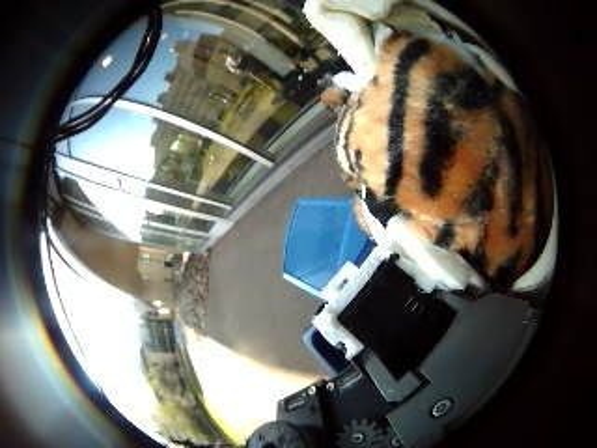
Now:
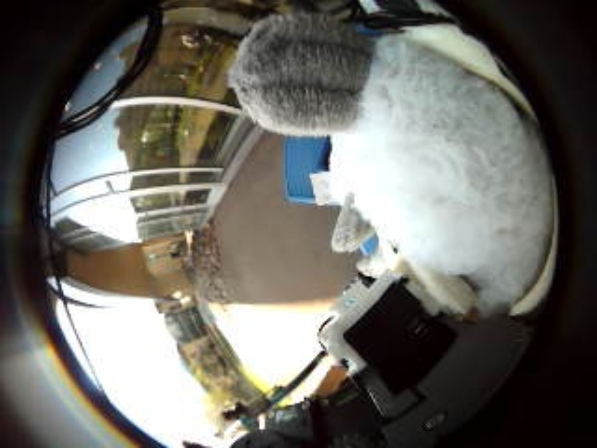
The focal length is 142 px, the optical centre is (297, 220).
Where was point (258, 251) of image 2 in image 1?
[245, 300]
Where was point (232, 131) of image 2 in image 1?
[249, 174]
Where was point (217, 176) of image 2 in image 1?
[225, 212]
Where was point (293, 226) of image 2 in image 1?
[286, 291]
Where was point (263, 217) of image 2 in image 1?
[259, 269]
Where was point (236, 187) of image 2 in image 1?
[238, 230]
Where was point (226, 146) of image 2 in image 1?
[241, 186]
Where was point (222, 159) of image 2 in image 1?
[234, 197]
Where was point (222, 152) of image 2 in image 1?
[236, 190]
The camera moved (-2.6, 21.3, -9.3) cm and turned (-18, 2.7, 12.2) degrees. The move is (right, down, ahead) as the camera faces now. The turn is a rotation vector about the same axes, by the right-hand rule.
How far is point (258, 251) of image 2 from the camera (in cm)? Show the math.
In image 1: (245, 300)
Lens distortion: too large to triangulate
Depth by eye ≈ 216.8 cm
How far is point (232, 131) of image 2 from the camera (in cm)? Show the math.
In image 1: (249, 174)
Lens distortion: too large to triangulate
Depth by eye ≈ 161.5 cm
